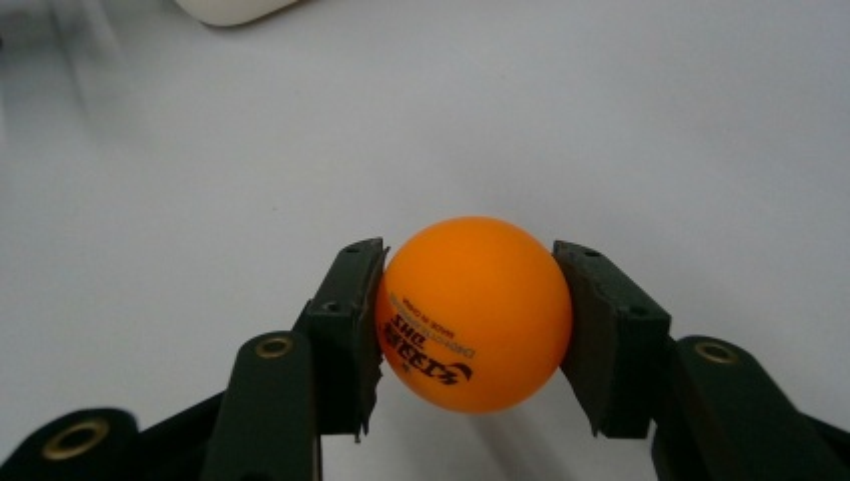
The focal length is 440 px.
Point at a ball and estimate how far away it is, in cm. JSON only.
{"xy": [474, 307], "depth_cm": 7.5}
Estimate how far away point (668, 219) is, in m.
0.162
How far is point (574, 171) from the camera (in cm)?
17.9
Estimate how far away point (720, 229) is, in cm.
15.8
